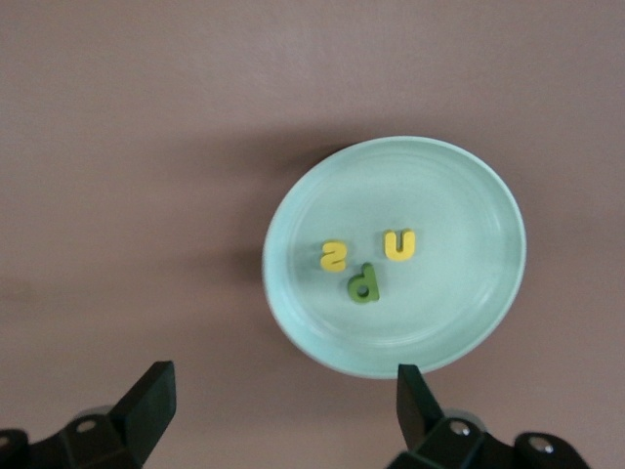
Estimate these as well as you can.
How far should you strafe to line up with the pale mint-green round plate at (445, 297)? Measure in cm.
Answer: 12.1 cm right.
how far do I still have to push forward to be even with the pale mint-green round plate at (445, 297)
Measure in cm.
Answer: Still 14.9 cm.
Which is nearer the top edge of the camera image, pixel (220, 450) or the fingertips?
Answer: The fingertips are closer to the top edge than pixel (220, 450).
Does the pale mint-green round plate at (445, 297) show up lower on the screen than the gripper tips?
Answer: No.
